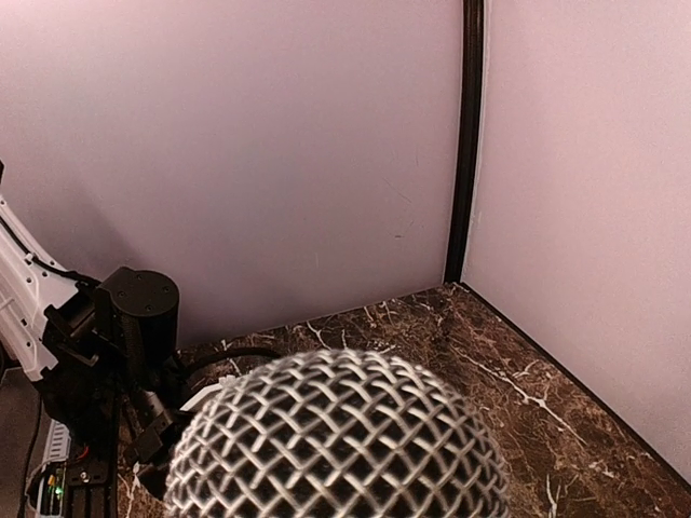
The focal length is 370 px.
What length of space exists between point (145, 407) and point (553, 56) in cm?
70.3

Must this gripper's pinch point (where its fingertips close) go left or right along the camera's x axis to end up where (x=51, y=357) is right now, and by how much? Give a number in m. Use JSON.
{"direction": "left", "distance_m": 0.338}

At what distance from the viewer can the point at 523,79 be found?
0.535 meters

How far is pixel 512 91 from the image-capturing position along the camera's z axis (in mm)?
569

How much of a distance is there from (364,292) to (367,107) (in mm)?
384

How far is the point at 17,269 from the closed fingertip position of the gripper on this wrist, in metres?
0.356

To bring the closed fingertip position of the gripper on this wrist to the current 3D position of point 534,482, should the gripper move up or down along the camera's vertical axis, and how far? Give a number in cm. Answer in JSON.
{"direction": "down", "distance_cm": 23.4}

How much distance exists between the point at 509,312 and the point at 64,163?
2.818 feet

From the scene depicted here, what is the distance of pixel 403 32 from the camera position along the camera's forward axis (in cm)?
56.6

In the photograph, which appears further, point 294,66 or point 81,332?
point 294,66

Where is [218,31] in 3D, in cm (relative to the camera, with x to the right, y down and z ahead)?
(-17.6, -34.4, 46.6)

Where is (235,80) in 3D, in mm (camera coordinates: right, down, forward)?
(-154, -277, 512)

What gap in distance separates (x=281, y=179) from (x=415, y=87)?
0.987 ft

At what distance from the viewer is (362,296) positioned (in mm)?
794

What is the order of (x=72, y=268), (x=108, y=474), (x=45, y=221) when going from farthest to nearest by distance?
(x=72, y=268) > (x=45, y=221) > (x=108, y=474)

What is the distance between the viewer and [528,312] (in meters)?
0.645

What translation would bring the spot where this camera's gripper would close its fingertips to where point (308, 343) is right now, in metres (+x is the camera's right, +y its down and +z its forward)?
(-0.048, 0.094, 0.540)

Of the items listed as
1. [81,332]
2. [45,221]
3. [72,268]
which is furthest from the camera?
[72,268]

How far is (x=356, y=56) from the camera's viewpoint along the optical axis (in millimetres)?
561

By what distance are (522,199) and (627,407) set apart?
1.351 ft

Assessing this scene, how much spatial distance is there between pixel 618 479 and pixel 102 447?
2.355ft

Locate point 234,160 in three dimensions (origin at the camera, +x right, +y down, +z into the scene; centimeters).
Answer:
(-16.2, -16.1, 56.9)

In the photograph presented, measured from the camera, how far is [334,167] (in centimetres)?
64.0

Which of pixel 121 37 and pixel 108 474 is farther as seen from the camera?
pixel 121 37

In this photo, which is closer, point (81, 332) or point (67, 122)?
point (81, 332)

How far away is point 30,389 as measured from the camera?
48.4 cm

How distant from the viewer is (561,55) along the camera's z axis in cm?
44.2
